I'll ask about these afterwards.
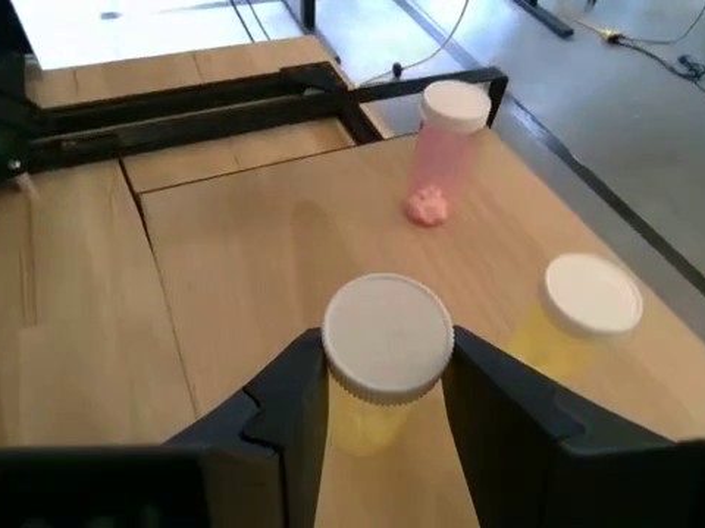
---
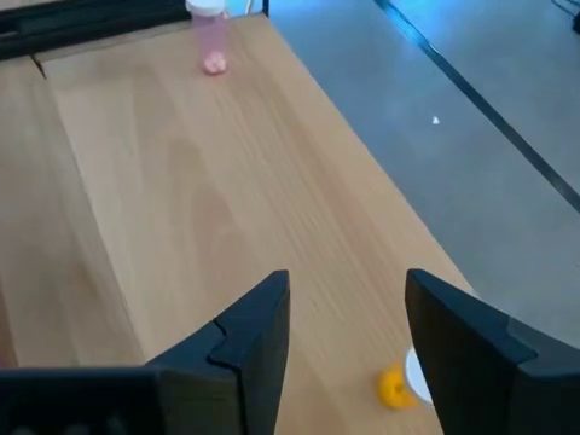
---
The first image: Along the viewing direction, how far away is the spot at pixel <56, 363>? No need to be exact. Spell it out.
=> Thirty-two centimetres.
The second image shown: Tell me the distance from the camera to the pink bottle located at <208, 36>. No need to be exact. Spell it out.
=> Thirty centimetres.
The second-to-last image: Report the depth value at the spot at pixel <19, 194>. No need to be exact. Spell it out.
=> Forty-one centimetres.
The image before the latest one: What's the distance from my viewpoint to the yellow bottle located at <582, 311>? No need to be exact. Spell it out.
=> Thirteen centimetres.
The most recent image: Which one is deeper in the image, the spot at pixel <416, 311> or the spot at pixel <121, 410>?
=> The spot at pixel <416, 311>.
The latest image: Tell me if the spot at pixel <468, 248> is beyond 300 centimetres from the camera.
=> No.
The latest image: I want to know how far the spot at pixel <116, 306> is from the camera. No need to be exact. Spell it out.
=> Thirty-eight centimetres.
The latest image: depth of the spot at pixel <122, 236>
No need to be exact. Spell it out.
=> Twenty-five centimetres.
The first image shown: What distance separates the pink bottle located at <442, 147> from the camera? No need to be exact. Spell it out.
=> Nineteen centimetres.
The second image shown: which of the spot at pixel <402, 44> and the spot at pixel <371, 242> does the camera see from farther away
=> The spot at pixel <402, 44>.
